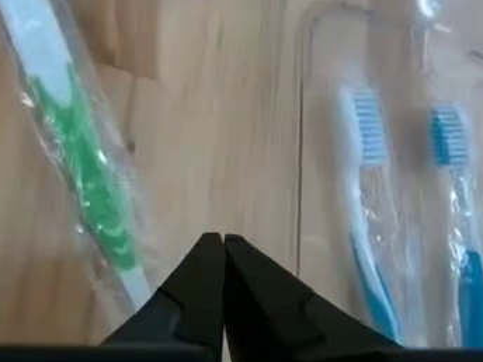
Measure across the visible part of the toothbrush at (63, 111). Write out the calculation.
Actual size ≈ 1.4 cm
Endpoints: (43, 119), (88, 102)
Size in pixels = √((88 − 43)² + (119 − 102)²) = 48 px
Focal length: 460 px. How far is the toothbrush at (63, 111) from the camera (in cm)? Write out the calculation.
Depth = focal length × actual size ÷ size in pixels = 460 × 1.4 ÷ 48 = 13.4 cm
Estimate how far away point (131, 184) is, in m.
0.140
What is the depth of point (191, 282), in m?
0.078
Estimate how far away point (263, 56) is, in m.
0.169
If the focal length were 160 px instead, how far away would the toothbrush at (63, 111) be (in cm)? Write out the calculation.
Depth = focal length × actual size ÷ size in pixels = 160 × 1.4 ÷ 48 = 4.7 cm
